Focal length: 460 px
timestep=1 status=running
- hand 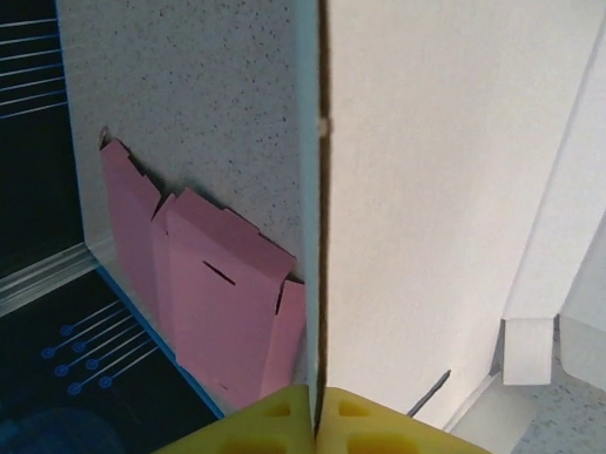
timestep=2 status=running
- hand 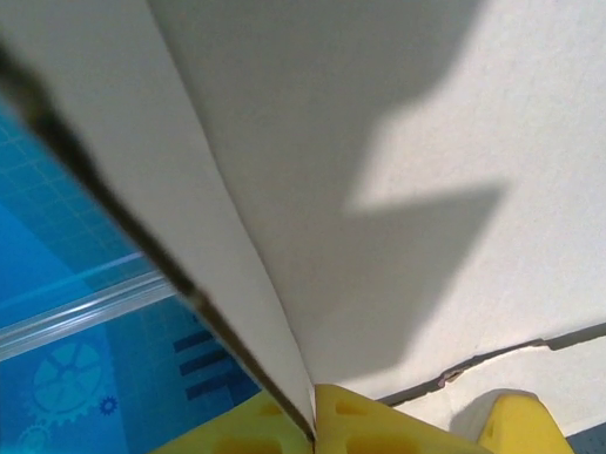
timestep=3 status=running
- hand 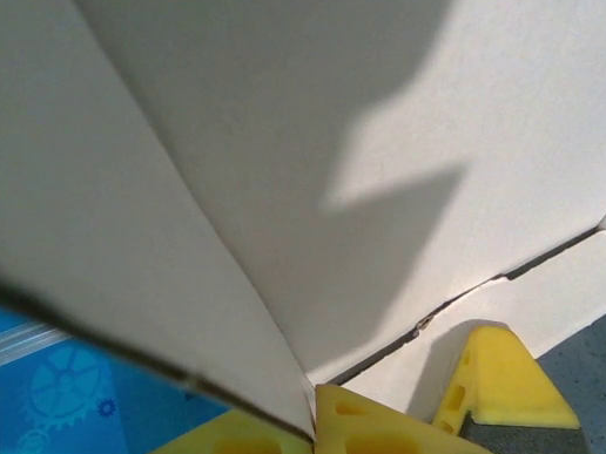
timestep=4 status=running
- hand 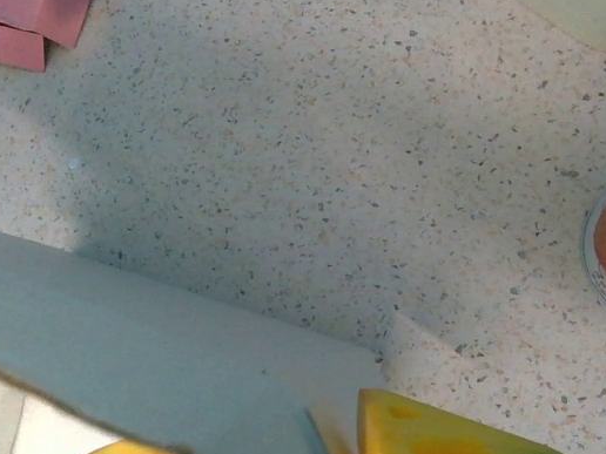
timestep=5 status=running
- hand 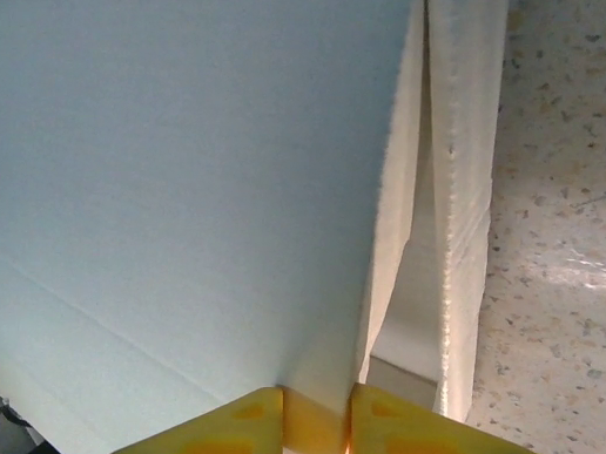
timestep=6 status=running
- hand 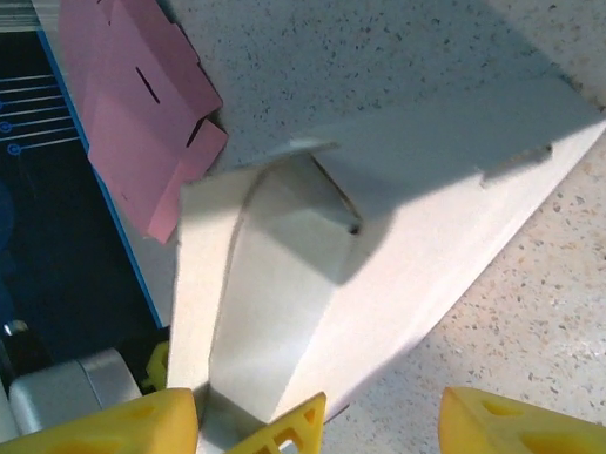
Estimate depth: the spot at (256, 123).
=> About 34.5 centimeters from the camera.
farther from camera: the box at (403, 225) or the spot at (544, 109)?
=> My answer is the spot at (544, 109).
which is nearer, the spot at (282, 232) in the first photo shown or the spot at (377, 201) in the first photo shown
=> It's the spot at (377, 201) in the first photo shown.
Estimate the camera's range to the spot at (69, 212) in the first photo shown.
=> It's roughly 73.4 centimeters from the lens.
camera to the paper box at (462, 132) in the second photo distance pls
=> I'd say 8.0 centimeters.
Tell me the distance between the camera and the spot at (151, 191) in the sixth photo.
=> The spot at (151, 191) in the sixth photo sits about 48.8 centimeters away.
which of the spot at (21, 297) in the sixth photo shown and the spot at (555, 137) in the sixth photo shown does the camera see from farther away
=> My answer is the spot at (21, 297) in the sixth photo shown.
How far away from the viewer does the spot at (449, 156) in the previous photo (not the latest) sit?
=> 8.5 centimeters from the camera.
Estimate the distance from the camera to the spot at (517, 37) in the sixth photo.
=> 18.5 centimeters, roughly.
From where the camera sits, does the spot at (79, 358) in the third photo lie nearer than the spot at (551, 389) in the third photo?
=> No.
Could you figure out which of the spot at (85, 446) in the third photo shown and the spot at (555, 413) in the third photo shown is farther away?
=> It's the spot at (85, 446) in the third photo shown.
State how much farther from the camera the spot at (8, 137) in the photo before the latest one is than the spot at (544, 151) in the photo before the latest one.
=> Estimated 4.2 centimeters.
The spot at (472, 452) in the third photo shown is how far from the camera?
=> Roughly 6.4 centimeters from the viewpoint.
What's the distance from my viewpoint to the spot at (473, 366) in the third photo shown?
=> The depth is 14.6 centimeters.
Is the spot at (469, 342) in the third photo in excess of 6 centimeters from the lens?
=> Yes.
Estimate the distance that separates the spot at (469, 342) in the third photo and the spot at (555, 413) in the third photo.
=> Estimated: 3.2 centimeters.
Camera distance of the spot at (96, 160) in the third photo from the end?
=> It's roughly 29.1 centimeters from the lens.
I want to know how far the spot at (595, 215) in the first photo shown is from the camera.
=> The spot at (595, 215) in the first photo shown sits about 18.5 centimeters away.
